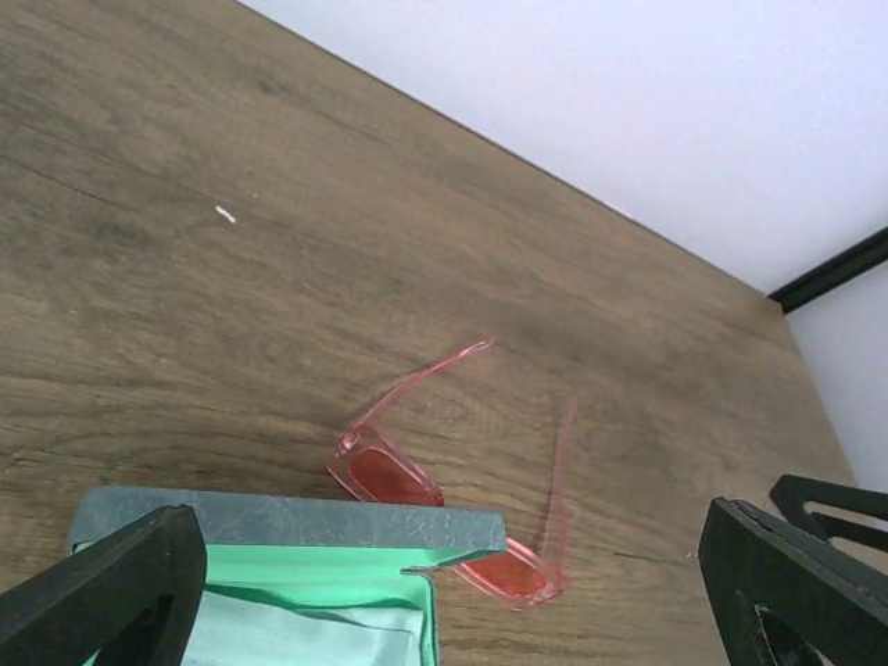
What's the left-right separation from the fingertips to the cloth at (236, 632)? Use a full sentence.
The arm's lateral step to align the jaws with the cloth at (236, 632) is 8.9 cm to the left.

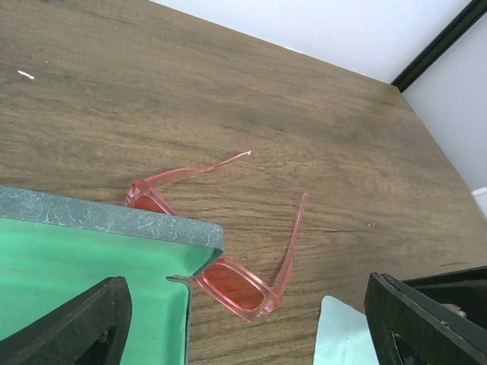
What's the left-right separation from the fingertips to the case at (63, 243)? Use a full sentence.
The arm's lateral step to align the jaws with the case at (63, 243) is 10.3 cm to the left.

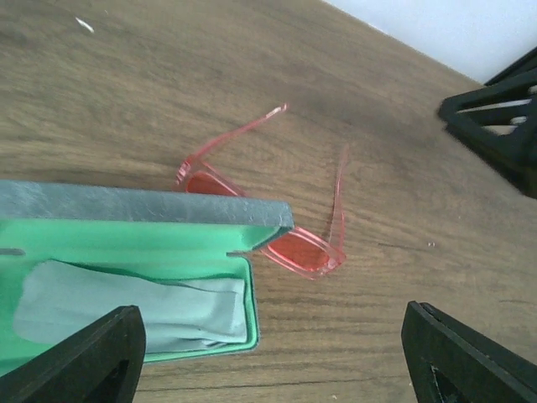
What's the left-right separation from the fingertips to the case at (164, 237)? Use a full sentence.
The arm's lateral step to align the jaws with the case at (164, 237) is 6.6 cm to the left.

